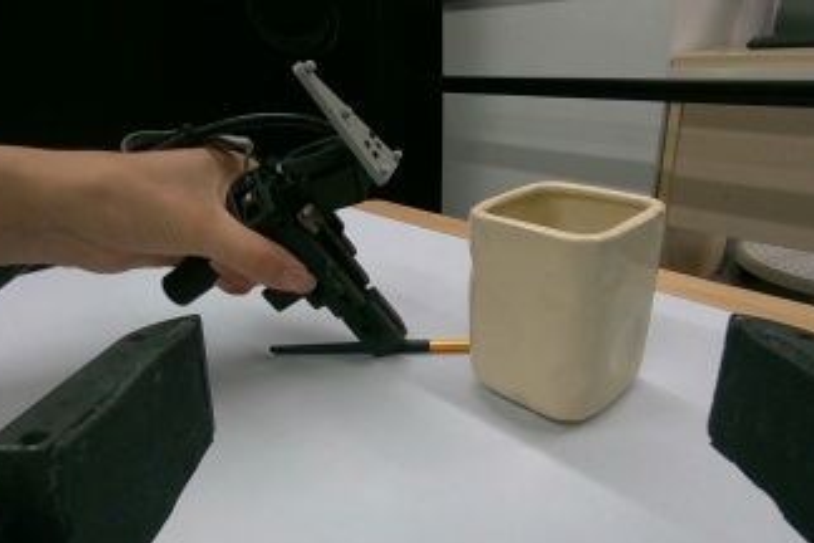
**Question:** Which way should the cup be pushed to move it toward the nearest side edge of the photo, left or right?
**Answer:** Right

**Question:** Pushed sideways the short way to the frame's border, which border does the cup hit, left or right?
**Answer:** Right

